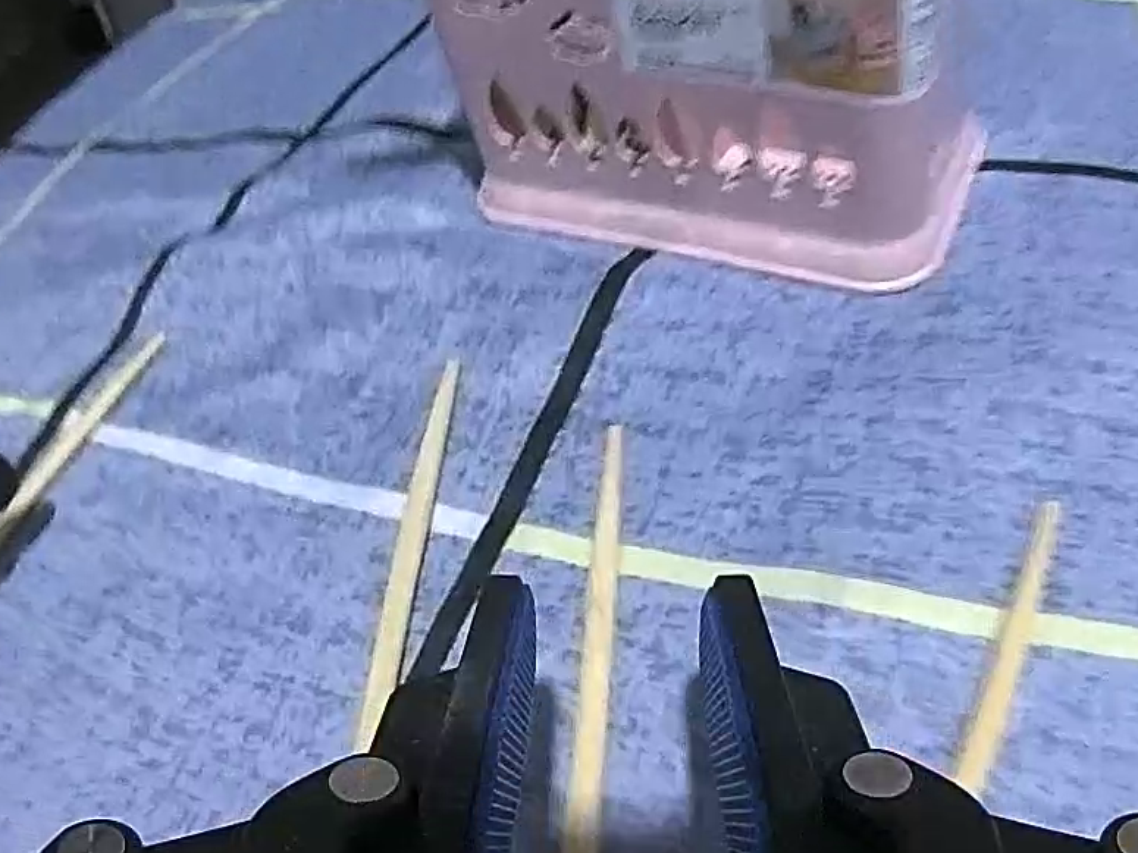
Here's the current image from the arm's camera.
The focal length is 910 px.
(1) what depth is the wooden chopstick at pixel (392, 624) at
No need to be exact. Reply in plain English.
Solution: It's about 183 millimetres away.
